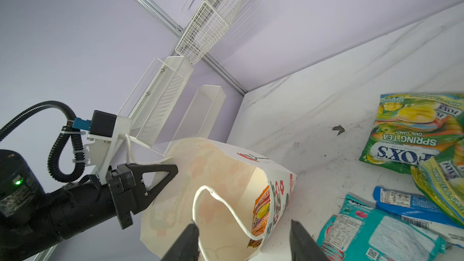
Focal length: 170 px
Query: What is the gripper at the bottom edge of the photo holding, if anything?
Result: Nothing that can be seen.
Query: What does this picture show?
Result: A robot arm with a black gripper beside an open cardboard box on a white marbled surface, with several colorful food packets and wrappers lying nearby.
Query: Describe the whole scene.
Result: A tilted view shows a white marbled surface with green and yellow packets, a teal packet and a blue wrapper on the right. An open box with a pale inside sits near the middle, and a black robot arm with a gripper and a thick cable reaches in from the left. White wire racks or shelves stand against a plain pale wall behind.
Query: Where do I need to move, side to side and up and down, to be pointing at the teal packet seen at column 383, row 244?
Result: Right 20.8 centimeters / down 15.9 centimeters
